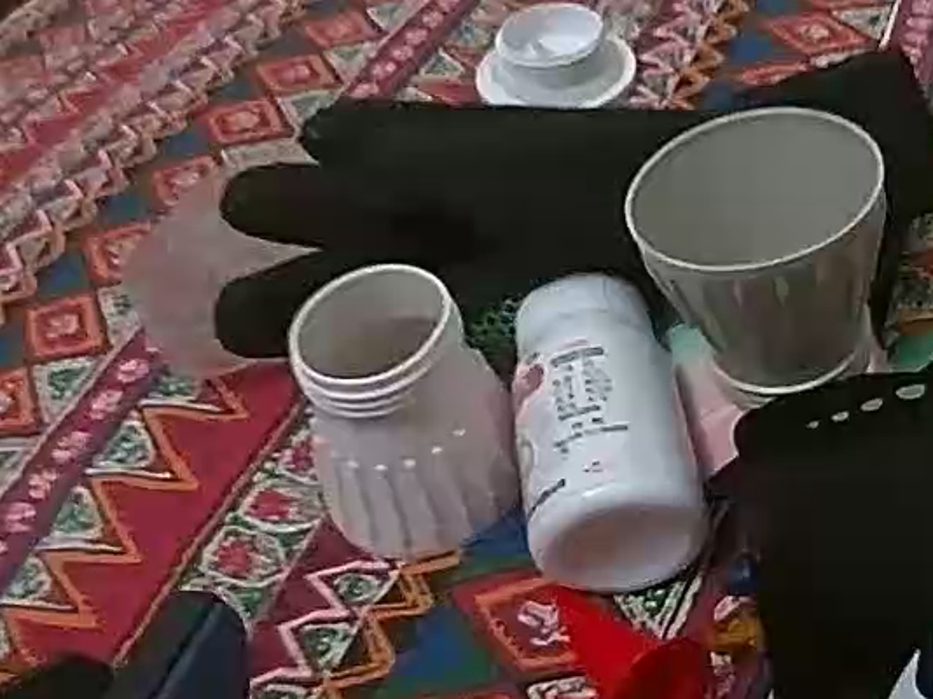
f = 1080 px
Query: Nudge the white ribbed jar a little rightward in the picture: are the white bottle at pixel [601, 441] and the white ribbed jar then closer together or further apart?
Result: closer together
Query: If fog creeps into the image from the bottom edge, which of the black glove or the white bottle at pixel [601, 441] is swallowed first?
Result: the white bottle
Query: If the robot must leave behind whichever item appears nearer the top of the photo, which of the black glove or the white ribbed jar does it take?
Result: the white ribbed jar
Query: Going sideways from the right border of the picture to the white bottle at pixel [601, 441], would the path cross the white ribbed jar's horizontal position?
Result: no
